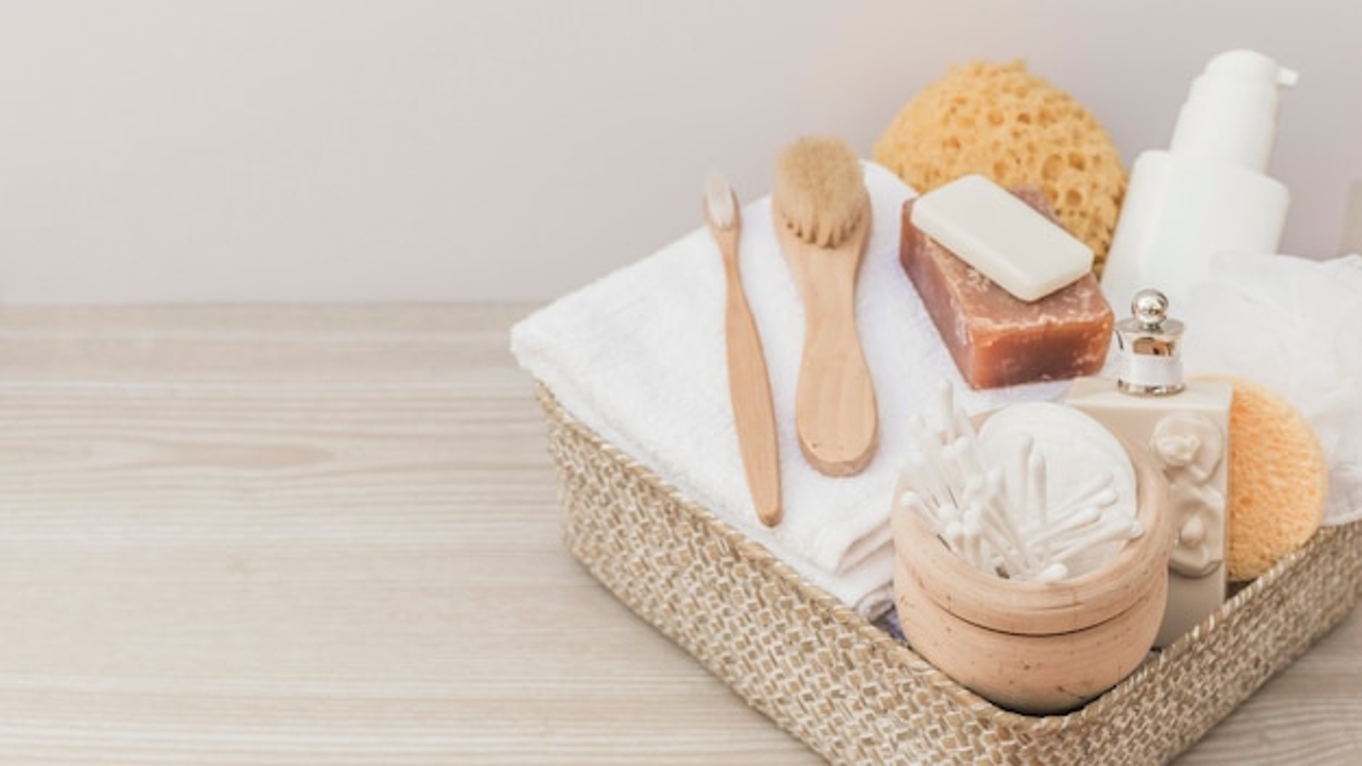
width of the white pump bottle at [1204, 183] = 6.8 cm
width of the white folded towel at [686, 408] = 21.6 cm
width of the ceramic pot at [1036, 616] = 9.7 cm
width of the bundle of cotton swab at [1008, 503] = 6.3 cm
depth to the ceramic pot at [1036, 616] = 92.6 cm
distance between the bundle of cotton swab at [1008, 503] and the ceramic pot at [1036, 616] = 4.1 cm
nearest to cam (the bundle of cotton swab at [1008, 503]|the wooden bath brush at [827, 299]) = The bundle of cotton swab
